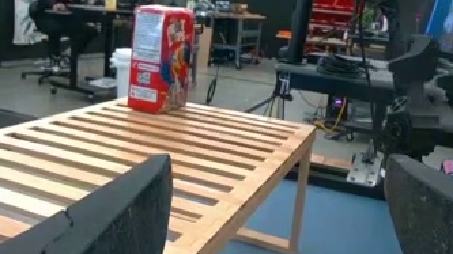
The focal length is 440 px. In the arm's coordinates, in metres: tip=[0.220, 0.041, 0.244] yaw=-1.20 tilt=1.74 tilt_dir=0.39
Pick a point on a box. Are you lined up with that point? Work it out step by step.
Box: pixel (162, 42)
Going straight down, the gripper lands: below the picture
Offset right in the picture ≈ -0.100 m
Offset up in the picture ≈ 0.394 m
Picture right, in the arm's axes = (cos(yaw), sin(yaw)) = (cos(-1.20), sin(-1.20)) = (0.362, -0.932)
Picture up, in the arm's axes = (-sin(yaw), cos(yaw)) = (0.932, 0.362)
Move = offset right × picture right + offset up × picture up = -0.100 × (0.362, -0.932) + 0.394 × (0.932, 0.362) = (0.331, 0.236) m
New position = tip + move = (0.220, 0.041) + (0.331, 0.236) = (0.551, 0.277) m
Distance to move = √(0.331² + 0.236²) = 0.407 m
Lined up (within 0.02 m)? 0.407 ≥ 0.02, so no
